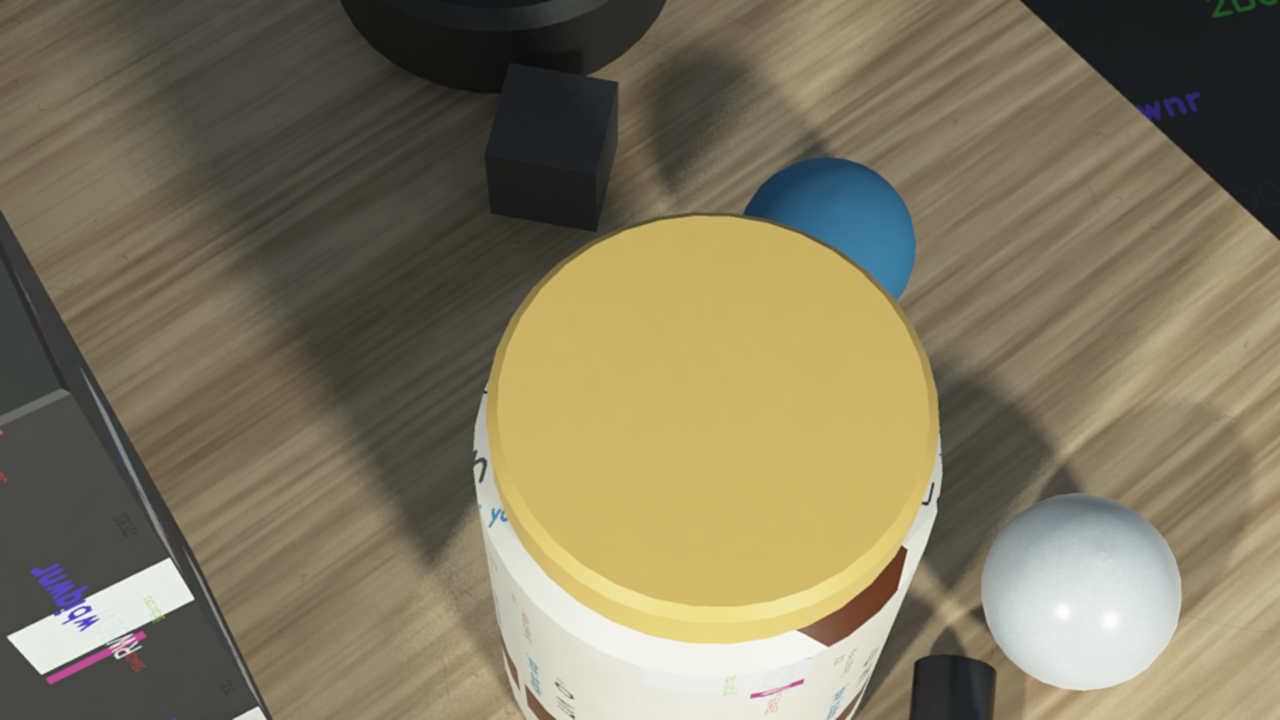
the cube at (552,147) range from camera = 45 centimeters
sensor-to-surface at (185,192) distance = 48 centimeters
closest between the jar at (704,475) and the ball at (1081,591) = the jar
